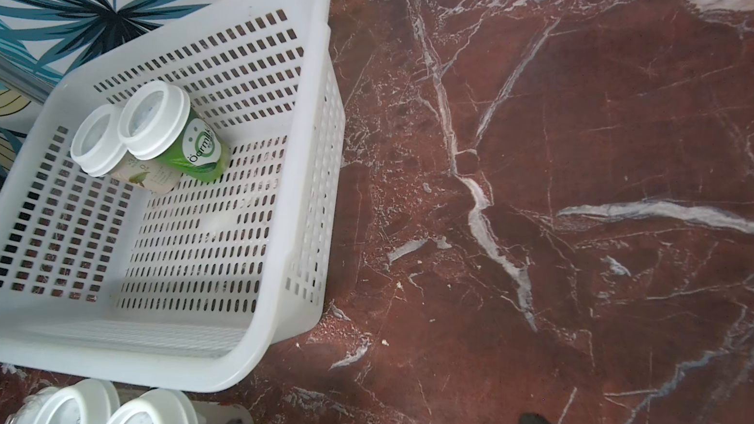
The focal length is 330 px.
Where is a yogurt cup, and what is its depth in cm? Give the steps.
Position in the image: (163, 132)
Opposite edges: (165, 164), (188, 97)
Apparent span = √((188 − 165)² + (164 − 97)²) = 71 px
Real span ≈ 6.3 cm
Depth = focal length × real span / apparent span = 330 × 6.3 / 71 = 29.3 cm
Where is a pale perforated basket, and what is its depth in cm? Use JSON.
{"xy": [124, 284], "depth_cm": 36.2}
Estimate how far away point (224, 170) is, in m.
0.353
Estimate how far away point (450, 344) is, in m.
0.219
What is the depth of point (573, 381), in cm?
18.7
